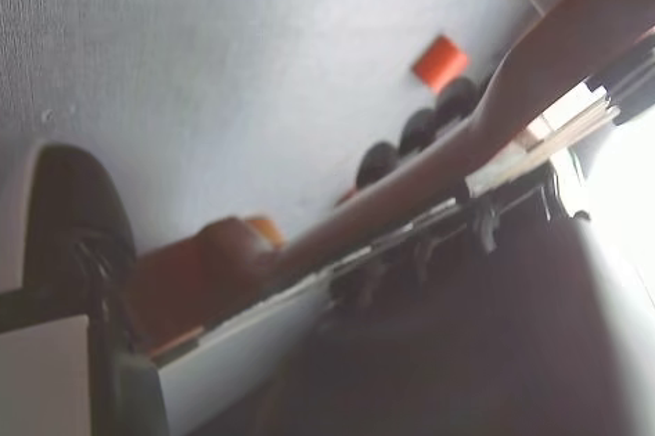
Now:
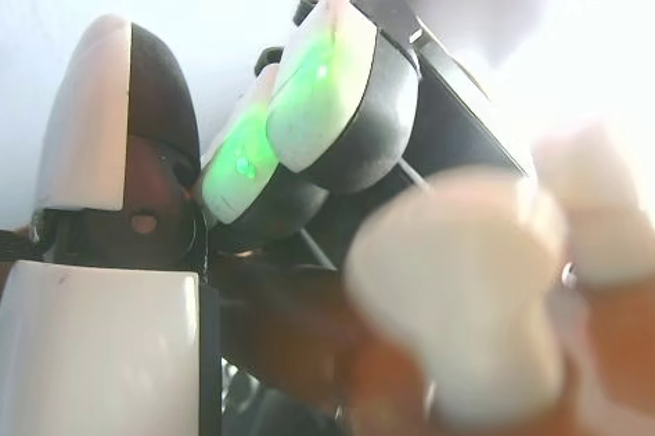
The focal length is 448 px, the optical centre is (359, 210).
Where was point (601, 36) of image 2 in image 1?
[644, 179]
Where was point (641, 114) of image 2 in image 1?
out of view
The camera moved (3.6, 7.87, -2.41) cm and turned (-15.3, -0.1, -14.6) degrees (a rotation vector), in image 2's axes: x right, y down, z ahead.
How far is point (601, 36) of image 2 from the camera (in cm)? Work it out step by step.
In image 1: (644, 179)
Lens distortion: small
Corrected for the turn = (644, 179) rotated by (15.3, 0.1, 14.6) degrees = (669, 133)
Shift in y = 133 − 36 = 97 px
Pixels from centre = 133 − 210 = -77 px
Depth = (focal length × move down − pixels from centre × move ahead) / shift = (448 × 7.87 − (-77) × (-2.41)) / 97 = (3525.76 − 185.57) / 97 = 3340.19 / 97 = 34.4 cm
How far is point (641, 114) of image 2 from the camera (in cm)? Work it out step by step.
In image 1: out of view, so can't triangulate
Estimated depth ≈ 35.5 cm
